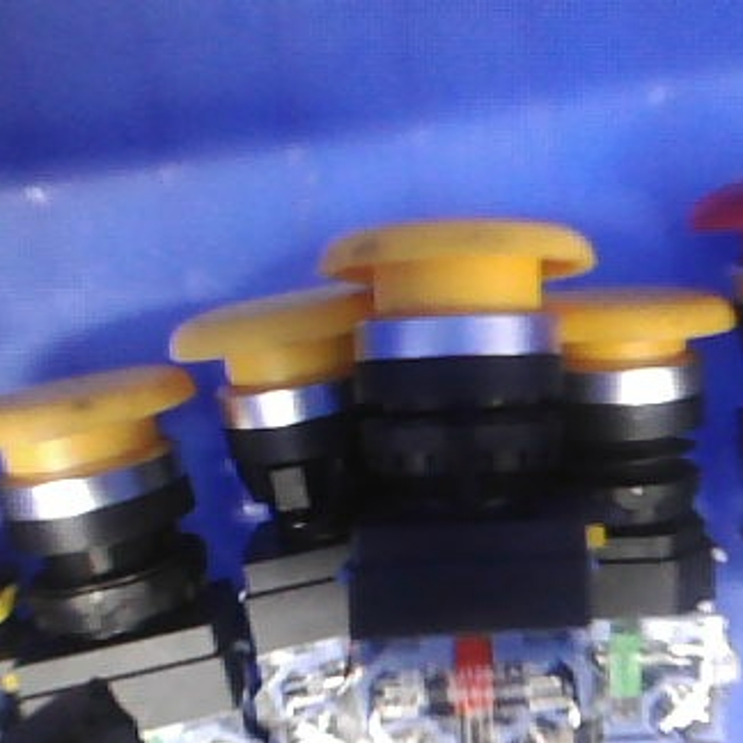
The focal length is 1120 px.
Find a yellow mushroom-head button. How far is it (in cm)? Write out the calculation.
Location: (471, 264)
Edge pixels: (322, 272), (592, 261)
Apparent size = √((592 - 322)² + (272 - 261)²) = 270 px
Physical size ≈ 3.7 cm
Distance from the camera = focal length × physical size / apparent size = 1120 × 3.7 / 270 = 15.3 cm
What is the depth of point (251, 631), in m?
0.188
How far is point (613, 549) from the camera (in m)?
0.178
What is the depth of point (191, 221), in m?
0.196
